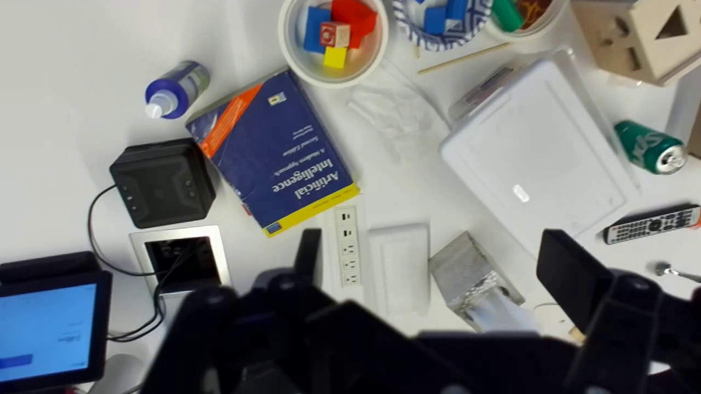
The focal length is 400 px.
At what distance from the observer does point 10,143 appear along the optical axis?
2.092ft

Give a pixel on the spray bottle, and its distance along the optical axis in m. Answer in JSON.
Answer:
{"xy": [179, 87], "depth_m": 0.518}

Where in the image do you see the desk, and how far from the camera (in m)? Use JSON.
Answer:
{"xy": [65, 70], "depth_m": 0.598}

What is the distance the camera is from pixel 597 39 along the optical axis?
2.158 ft

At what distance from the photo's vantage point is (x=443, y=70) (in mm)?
675

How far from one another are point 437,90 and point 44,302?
779 millimetres

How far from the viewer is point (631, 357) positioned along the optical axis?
3.15 inches

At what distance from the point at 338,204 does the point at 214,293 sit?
667 millimetres

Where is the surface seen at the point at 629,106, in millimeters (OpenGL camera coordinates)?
(514, 173, -750)

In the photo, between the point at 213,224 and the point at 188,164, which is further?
the point at 213,224

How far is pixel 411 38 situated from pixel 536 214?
0.358 m

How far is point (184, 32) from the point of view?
598 mm

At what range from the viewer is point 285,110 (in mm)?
627

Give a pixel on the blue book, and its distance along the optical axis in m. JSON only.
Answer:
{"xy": [282, 148], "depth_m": 0.655}

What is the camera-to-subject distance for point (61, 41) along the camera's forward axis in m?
0.579

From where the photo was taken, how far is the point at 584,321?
131 millimetres

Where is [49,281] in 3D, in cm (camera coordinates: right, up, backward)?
(-54.9, -15.0, -72.7)

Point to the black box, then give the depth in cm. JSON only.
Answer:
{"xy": [160, 185], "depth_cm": 62.8}

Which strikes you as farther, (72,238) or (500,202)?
(72,238)

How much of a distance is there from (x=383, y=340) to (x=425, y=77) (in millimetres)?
647

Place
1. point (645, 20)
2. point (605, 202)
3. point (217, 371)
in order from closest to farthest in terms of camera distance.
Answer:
1. point (217, 371)
2. point (645, 20)
3. point (605, 202)
